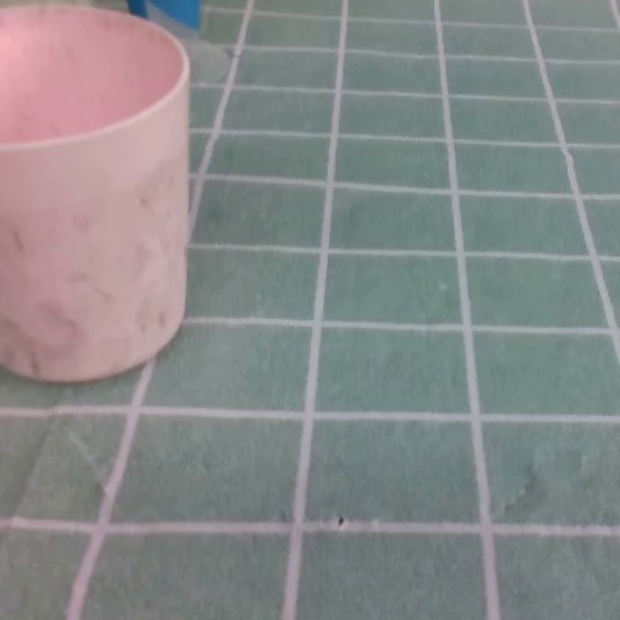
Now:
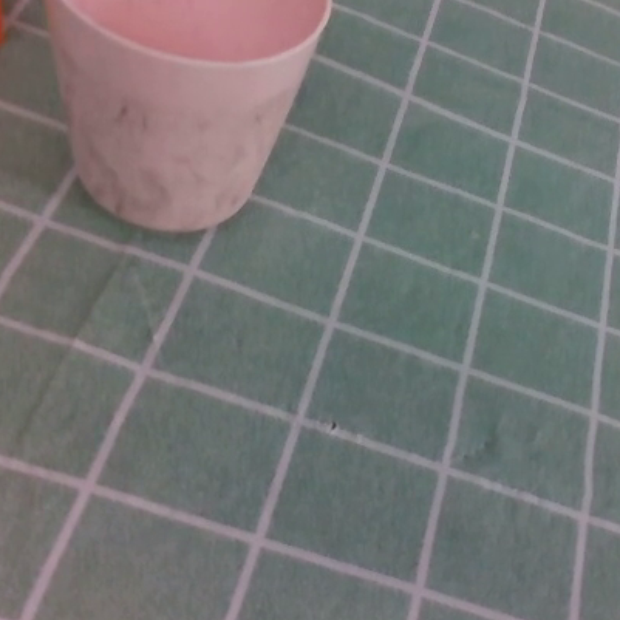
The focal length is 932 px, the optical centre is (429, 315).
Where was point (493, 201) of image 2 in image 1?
[453, 250]
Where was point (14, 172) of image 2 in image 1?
out of view
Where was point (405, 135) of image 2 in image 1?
[339, 218]
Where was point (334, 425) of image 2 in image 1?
[341, 520]
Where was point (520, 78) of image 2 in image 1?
[442, 138]
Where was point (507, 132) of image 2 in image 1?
[446, 186]
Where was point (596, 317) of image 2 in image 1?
[603, 324]
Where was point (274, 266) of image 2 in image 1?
[229, 378]
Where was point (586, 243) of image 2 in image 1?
[566, 259]
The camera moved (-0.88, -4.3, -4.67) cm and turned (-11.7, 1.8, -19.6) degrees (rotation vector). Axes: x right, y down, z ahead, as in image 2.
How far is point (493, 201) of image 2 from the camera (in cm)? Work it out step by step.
In image 1: (453, 250)
Lens distortion: small
Without the rotation = (453, 250) rotated by (11.7, -1.8, 19.6) degrees = (479, 65)
Shift in y = 65 - 201 = -136 px
Pixels from centre = 65 - 315 = -250 px
Depth = (focal length × move down - pixels from centre × move ahead) / shift = (932 × (-4.3) - (-250) × (-4.67)) / (-136) = (-4007.6 - 1167.5) / (-136) = -5175.1 / (-136) = 38.1 cm
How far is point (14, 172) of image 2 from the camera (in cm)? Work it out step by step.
In image 1: out of view, so can't triangulate
Depth ≈ 30.9 cm
